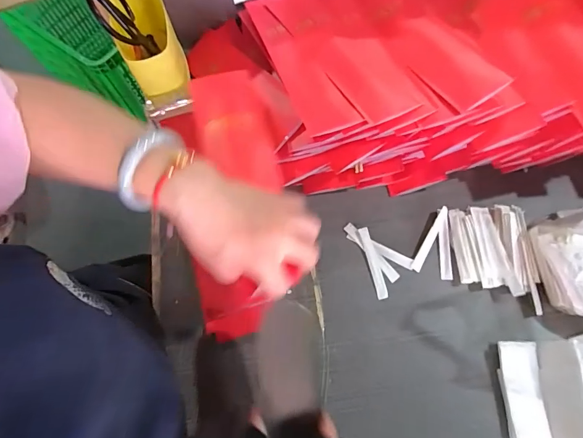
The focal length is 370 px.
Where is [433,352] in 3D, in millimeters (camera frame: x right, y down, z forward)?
(165, 155, 434)

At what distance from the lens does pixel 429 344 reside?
438mm

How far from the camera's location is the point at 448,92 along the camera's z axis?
1.439 ft

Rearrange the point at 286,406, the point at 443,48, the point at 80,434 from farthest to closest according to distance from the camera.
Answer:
the point at 443,48
the point at 286,406
the point at 80,434

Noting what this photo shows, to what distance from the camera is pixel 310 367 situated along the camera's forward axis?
431 mm

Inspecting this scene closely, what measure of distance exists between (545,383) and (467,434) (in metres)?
0.106

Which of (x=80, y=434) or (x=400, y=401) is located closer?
(x=80, y=434)

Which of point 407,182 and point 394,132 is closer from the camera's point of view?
point 394,132

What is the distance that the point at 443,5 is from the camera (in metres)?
0.525

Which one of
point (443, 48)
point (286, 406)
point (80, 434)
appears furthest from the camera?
point (443, 48)

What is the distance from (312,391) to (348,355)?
56mm

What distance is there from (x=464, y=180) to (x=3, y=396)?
0.527 m

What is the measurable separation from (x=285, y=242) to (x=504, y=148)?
12.56 inches

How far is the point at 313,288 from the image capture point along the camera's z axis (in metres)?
0.466

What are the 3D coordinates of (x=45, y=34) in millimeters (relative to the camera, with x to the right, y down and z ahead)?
(-413, -308, 624)

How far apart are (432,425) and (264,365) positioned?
193 millimetres

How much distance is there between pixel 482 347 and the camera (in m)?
0.436

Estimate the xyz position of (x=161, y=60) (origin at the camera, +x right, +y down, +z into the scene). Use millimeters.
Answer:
(-162, -197, 465)

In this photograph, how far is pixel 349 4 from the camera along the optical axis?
528 millimetres

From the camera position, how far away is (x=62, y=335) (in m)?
0.238

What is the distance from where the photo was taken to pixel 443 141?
458mm

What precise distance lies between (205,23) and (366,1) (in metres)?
0.255

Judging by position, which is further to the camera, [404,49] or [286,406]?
[404,49]
